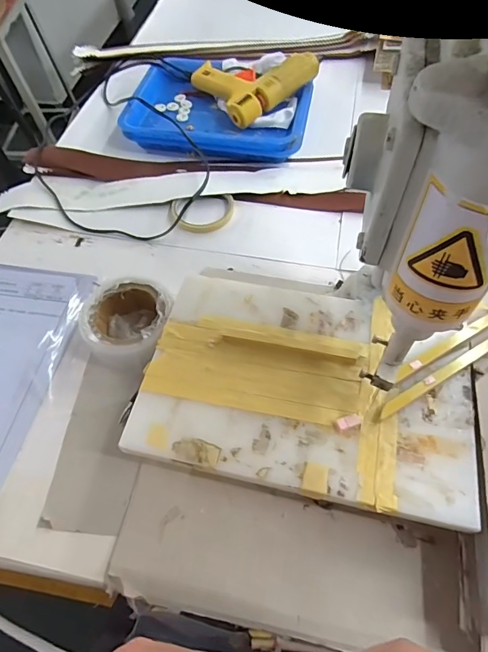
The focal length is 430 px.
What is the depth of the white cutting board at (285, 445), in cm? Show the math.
Opposite edges: (122, 429), (480, 514)
True size ≈ 34.6 cm
Size in pixels = sqrt((480 - 122)^2 + (514 - 429)^2) = 368 px
Depth = focal length * true size / size in pixels = 430 * 34.6 / 368 = 40.4 cm
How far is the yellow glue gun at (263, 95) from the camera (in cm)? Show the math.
Opposite edges: (190, 82), (318, 71)
True size ≈ 21.3 cm
Size in pixels = sqrt((318 - 190)^2 + (82 - 71)^2) = 128 px
Depth = focal length * true size / size in pixels = 430 * 21.3 / 128 = 71.6 cm
